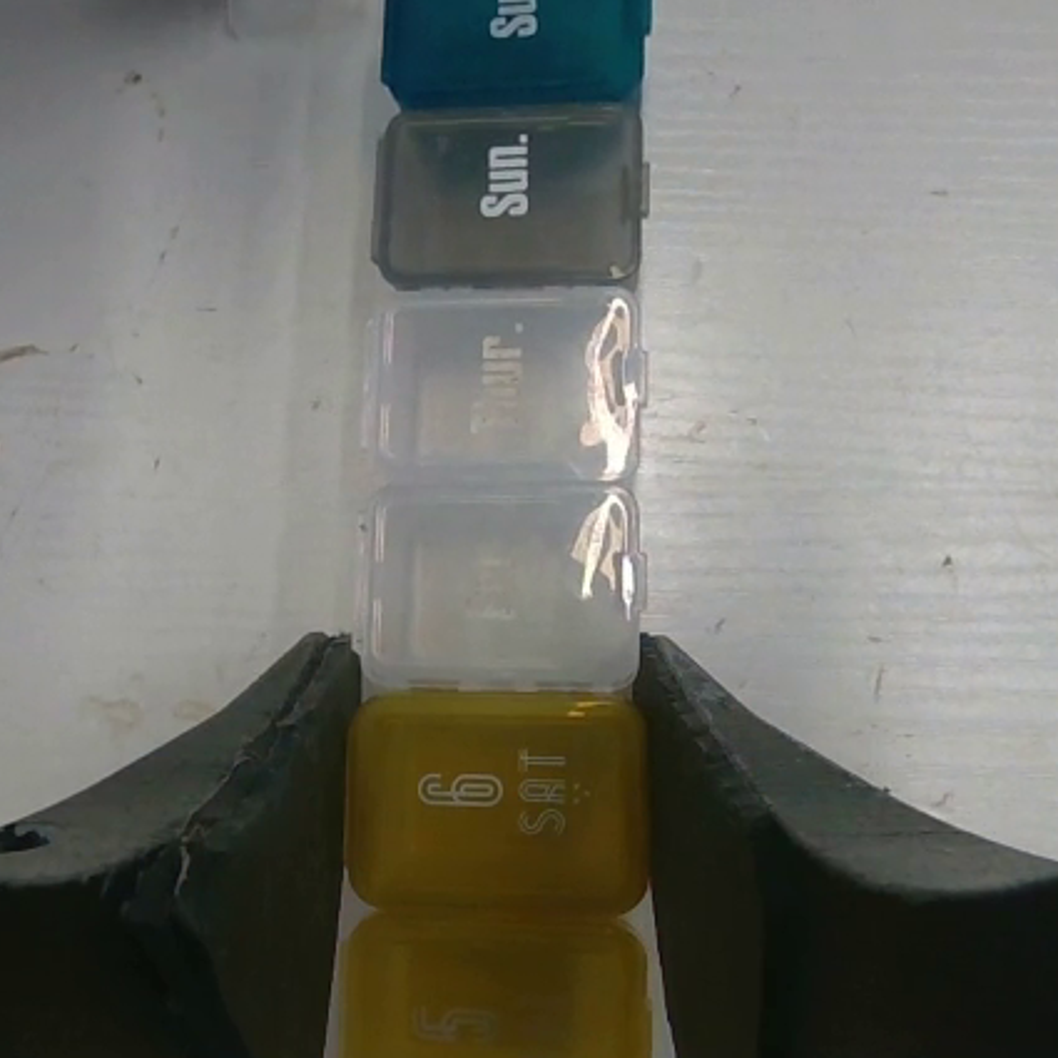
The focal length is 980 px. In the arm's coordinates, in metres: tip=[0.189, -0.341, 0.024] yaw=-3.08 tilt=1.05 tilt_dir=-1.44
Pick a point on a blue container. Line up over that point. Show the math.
Blue container: pixel (501, 21)
Going straight down, the gripper lands at: (499, 660)
Gap right in the image ≈ 0.003 m
Gap up in the image ≈ 0.092 m
Image right, in the arm's axes = (cos(yaw), sin(yaw)) = (cos(-3.08), sin(-3.08)) = (-0.998, -0.062)
Image up, in the arm's axes = (-sin(yaw), cos(yaw)) = (0.062, -0.998)
Move = gap right × image right + gap up × image up = 0.003 × (-0.998, -0.062) + 0.092 × (0.062, -0.998) = (0.003, -0.092) m
Goal = tip + move = (0.189, -0.341) + (0.003, -0.092) = (0.192, -0.433) m
Length of the move = √(0.003² + (-0.092)²) = 0.092 m
Already lined up (within 0.02 m)? 0.092 ≥ 0.02, so no
